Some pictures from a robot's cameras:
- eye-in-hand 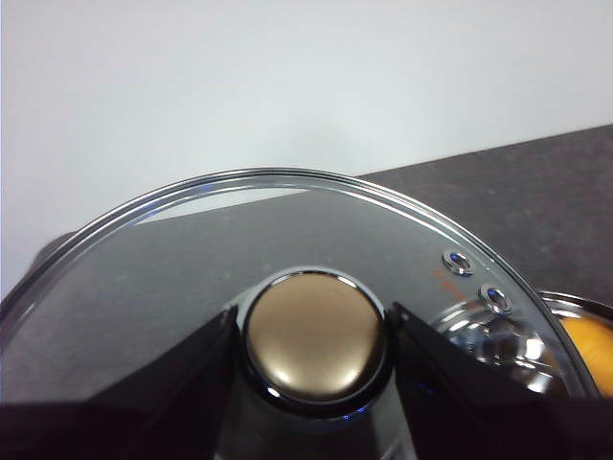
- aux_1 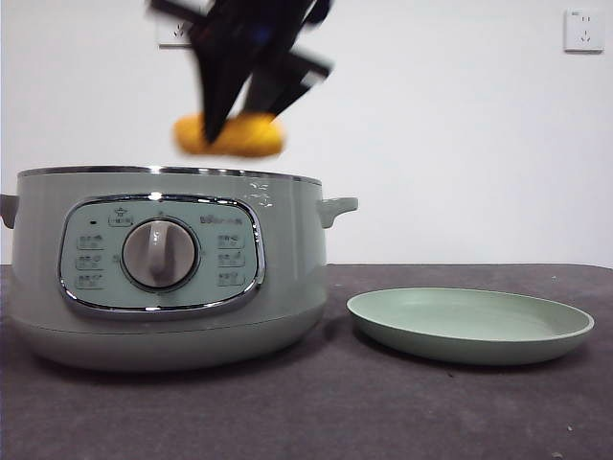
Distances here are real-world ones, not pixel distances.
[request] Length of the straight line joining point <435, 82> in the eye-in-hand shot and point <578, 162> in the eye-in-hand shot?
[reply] Looks like 298 mm.
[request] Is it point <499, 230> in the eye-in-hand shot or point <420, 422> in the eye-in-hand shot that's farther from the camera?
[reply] It would be point <499, 230> in the eye-in-hand shot.
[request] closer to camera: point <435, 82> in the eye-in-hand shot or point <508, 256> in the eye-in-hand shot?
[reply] Point <508, 256> in the eye-in-hand shot, I think.
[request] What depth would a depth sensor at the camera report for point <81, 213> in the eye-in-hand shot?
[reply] Maybe 844 mm.
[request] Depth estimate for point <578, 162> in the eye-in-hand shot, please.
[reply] Maybe 791 mm.
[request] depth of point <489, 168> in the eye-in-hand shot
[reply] Around 822 mm.
